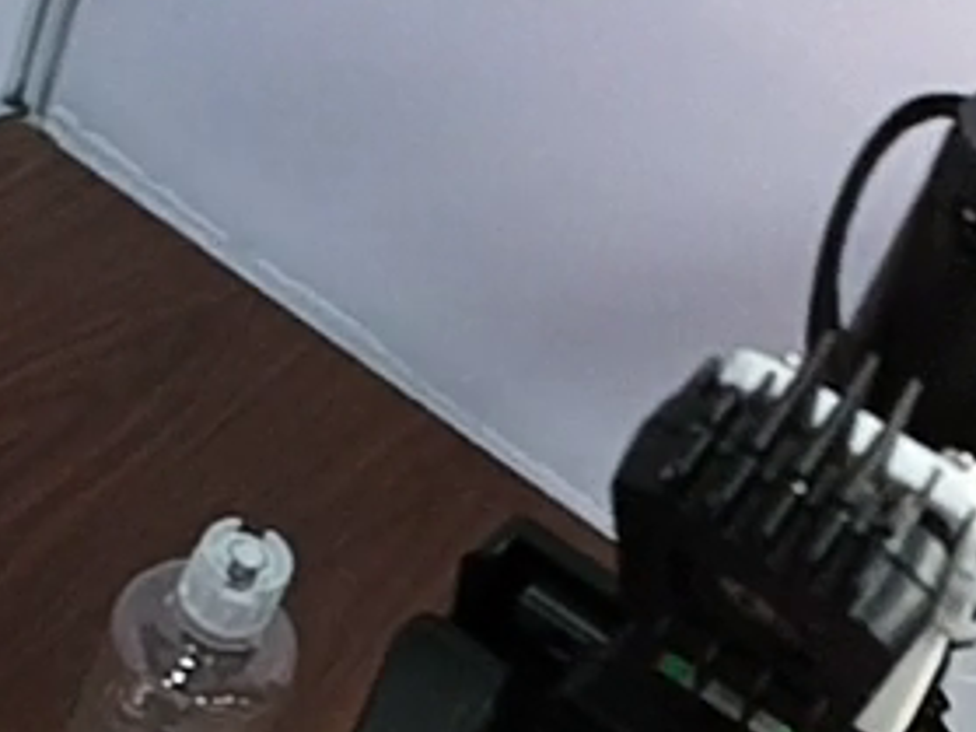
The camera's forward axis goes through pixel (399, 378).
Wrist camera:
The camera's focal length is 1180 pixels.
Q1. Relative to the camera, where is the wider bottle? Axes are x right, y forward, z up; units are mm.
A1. (-73, 385, -104)

